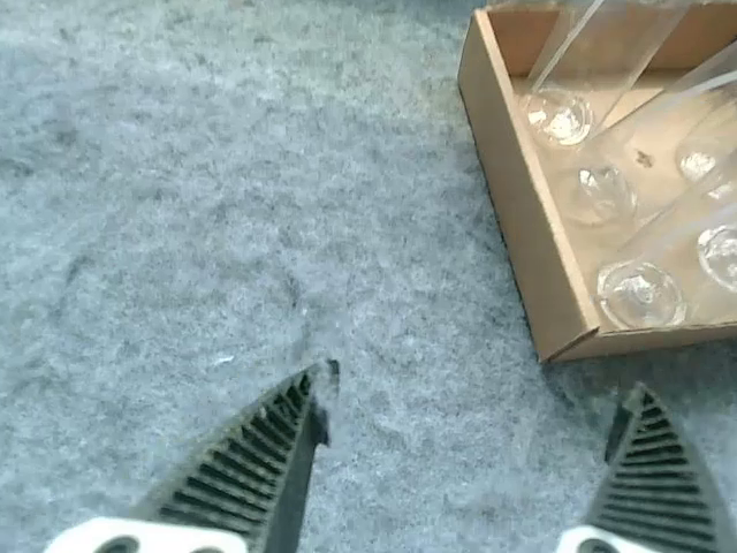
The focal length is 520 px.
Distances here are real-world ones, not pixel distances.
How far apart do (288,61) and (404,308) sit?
5.42 inches

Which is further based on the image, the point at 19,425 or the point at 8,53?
the point at 8,53

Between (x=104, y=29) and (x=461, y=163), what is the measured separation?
0.182 m

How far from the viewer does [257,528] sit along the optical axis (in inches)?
3.12

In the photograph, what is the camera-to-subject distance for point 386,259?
0.698ft

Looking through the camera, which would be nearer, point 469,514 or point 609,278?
point 469,514

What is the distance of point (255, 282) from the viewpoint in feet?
0.664

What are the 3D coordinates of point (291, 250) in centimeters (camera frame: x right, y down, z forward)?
(-3.6, -1.1, 21.0)

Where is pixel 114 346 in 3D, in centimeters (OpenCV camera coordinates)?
(-9.6, 2.5, 18.6)

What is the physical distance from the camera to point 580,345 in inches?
6.98

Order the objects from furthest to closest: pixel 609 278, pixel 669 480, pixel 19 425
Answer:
pixel 609 278 > pixel 19 425 > pixel 669 480

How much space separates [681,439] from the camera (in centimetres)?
9.3

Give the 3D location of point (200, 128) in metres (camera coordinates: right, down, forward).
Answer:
(-0.080, -0.066, 0.231)

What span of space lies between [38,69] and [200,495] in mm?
236

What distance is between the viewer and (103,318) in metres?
0.190

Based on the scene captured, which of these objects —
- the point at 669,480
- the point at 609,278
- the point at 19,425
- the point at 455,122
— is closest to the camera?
the point at 669,480

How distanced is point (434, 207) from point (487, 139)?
0.038 metres

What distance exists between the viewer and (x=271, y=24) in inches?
10.32

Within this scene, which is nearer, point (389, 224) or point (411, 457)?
point (411, 457)

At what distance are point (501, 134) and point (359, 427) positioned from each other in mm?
128

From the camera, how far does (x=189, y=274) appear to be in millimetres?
201

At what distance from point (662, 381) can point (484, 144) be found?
122 millimetres

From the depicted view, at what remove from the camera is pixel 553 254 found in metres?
0.180
